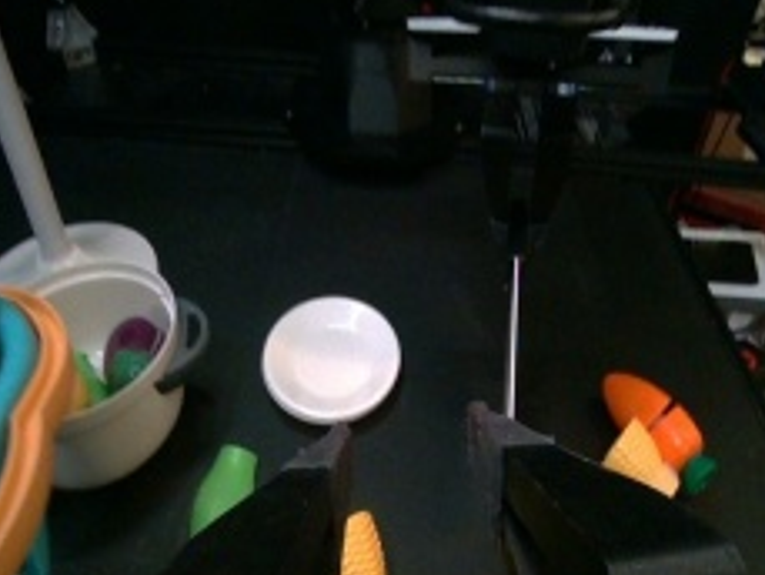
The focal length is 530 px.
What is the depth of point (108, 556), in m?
0.31
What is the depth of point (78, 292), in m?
0.38
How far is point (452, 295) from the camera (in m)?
0.45
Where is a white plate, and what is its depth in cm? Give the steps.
Position in the image: (329, 362)
Endpoints: (265, 361), (399, 361)
Apparent size = 399 - 265 = 134 px
Physical size: about 9.9 cm
Depth = focal length * physical size / apparent size = 530 * 9.9 / 134 = 39.2 cm
